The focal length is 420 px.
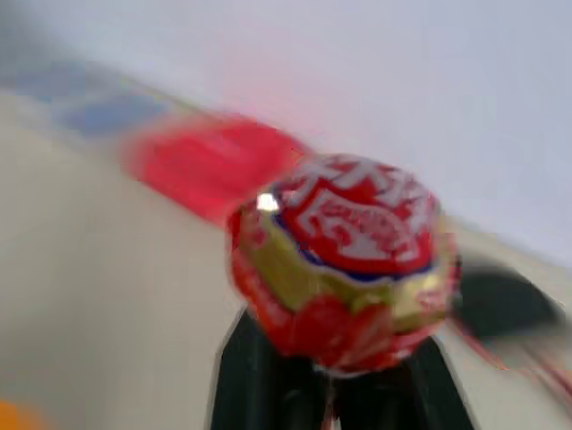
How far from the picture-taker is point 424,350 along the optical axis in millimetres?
63

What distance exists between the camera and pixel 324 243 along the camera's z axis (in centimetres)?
5.9

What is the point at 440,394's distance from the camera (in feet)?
0.193

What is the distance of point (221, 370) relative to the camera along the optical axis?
60 mm

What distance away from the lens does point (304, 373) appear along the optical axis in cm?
6.3

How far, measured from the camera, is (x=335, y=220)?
61 mm

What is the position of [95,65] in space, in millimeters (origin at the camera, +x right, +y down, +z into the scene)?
(-371, -291, 812)

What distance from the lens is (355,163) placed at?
2.74 inches

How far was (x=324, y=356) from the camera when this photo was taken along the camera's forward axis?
0.201ft

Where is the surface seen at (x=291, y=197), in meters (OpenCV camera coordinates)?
(0.001, -0.003, 0.064)

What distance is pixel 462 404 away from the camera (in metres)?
0.059

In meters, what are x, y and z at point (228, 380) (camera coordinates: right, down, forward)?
(-0.008, 0.023, 0.058)
